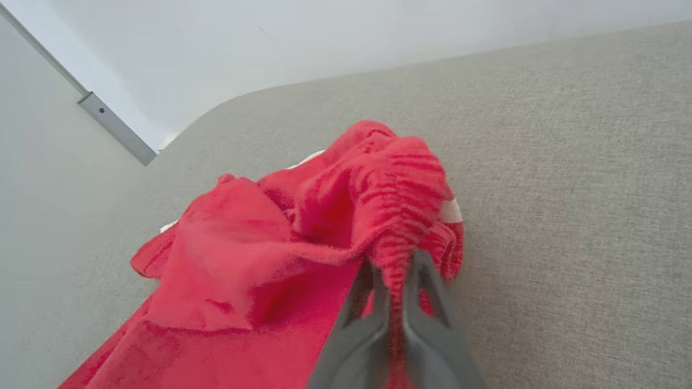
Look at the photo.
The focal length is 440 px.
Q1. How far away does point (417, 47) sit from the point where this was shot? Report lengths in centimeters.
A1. 57.7

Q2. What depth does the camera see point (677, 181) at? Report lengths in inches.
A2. 6.9

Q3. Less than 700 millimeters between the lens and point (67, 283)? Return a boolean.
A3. true

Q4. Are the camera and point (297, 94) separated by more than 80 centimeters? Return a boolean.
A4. false

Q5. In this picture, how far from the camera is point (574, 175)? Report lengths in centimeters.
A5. 20.5

